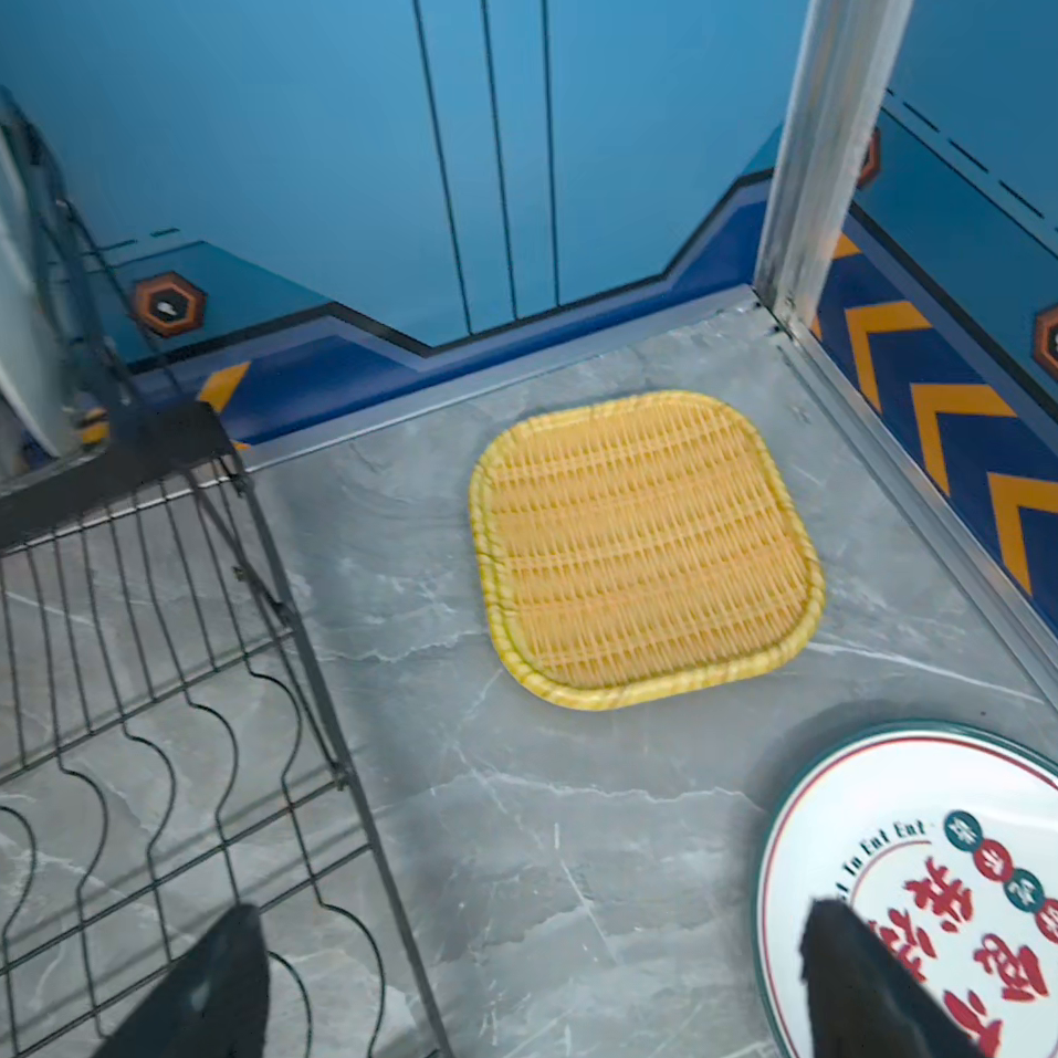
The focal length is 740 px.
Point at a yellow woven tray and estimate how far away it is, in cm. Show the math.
Position in the image: (647, 548)
Opposite edges: (481, 582), (800, 516)
Size in pixels = √((800 - 481)² + (582 - 516)²) = 326 px
True size ≈ 20.2 cm
Depth = focal length · true size / size in pixels = 740 · 20.2 / 326 = 45.9 cm
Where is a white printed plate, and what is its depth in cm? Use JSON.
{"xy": [1029, 942], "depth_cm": 35.4}
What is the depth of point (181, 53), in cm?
37.4
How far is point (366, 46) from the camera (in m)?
0.403
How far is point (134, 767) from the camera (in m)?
0.426
